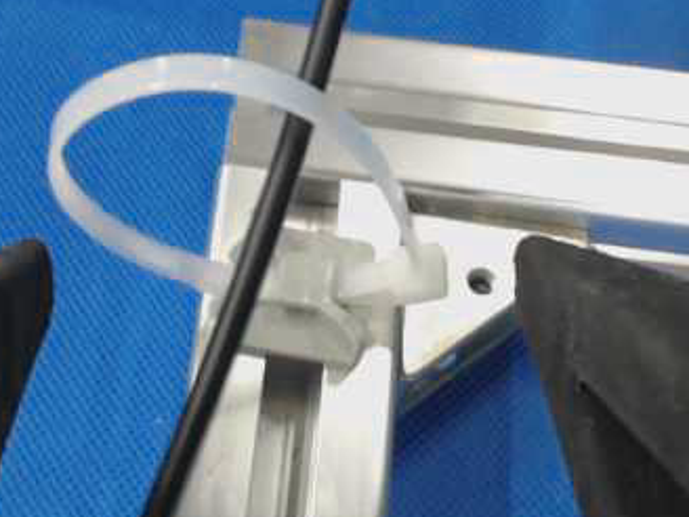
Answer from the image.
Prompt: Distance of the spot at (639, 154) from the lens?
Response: 214 millimetres.

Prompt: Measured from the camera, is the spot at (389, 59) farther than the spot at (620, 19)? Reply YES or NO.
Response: NO.

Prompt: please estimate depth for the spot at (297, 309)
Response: 191 millimetres.

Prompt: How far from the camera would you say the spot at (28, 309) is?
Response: 146 millimetres.

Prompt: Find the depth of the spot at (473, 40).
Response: 254 millimetres.

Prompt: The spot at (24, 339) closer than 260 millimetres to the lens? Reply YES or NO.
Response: YES.

